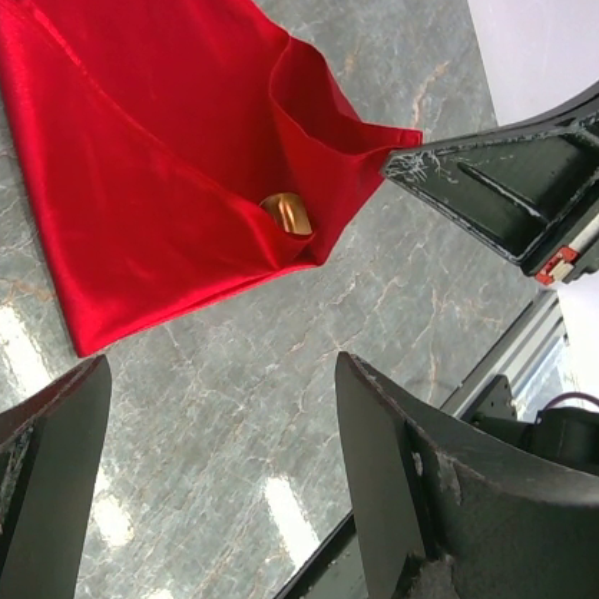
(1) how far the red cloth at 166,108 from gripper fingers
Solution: The distance from the fingertips to the red cloth at 166,108 is 290 millimetres.
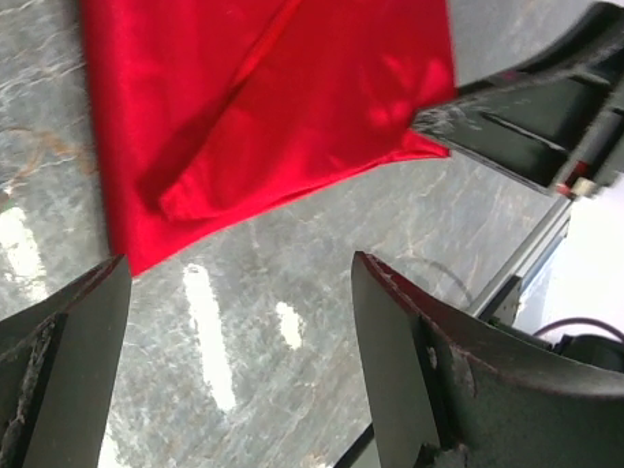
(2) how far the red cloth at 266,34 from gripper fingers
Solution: The distance from the fingertips to the red cloth at 266,34 is 109 millimetres.
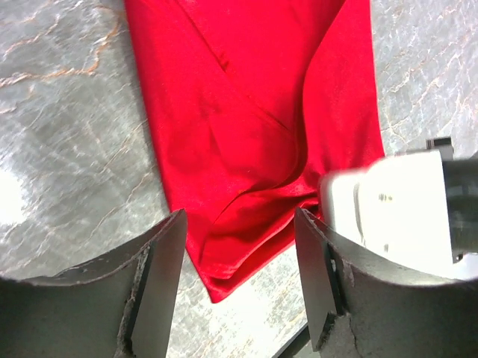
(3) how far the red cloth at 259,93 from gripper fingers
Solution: The distance from the fingertips to the red cloth at 259,93 is 116 millimetres.
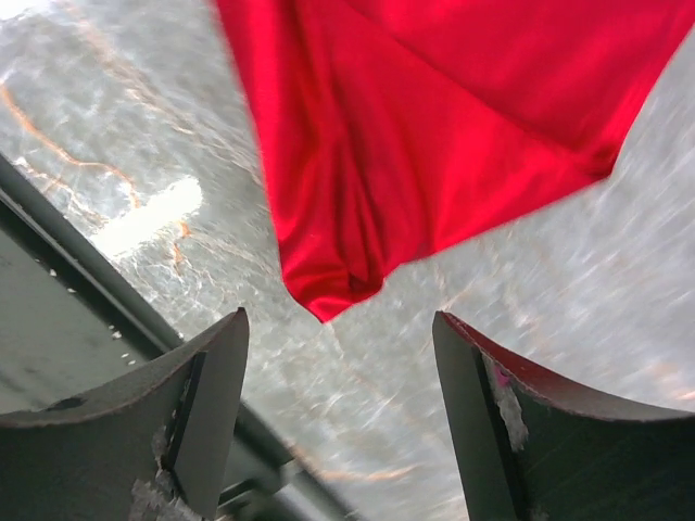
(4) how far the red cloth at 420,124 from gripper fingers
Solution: The distance from the fingertips to the red cloth at 420,124 is 110 millimetres.
